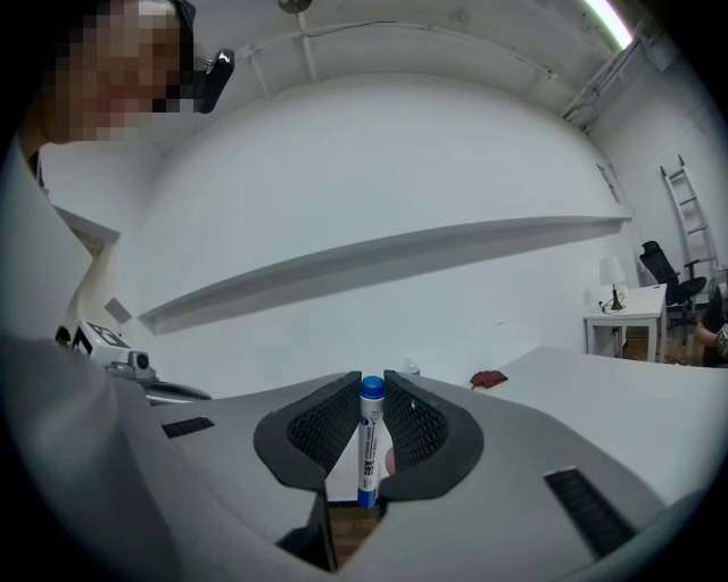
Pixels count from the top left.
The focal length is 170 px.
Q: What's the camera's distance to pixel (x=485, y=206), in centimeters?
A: approximately 62.0 centimetres
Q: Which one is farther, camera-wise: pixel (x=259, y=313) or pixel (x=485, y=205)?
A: pixel (x=259, y=313)
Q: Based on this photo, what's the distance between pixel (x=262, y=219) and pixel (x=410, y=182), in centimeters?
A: approximately 62.4 centimetres
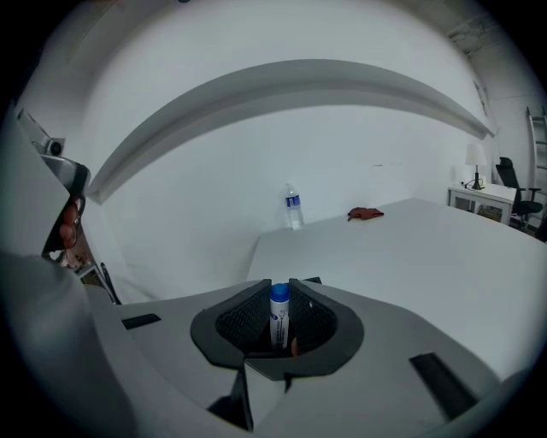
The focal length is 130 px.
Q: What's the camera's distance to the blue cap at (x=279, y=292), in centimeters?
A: approximately 9.7 centimetres
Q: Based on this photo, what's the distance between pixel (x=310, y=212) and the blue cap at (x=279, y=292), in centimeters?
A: approximately 58.4 centimetres
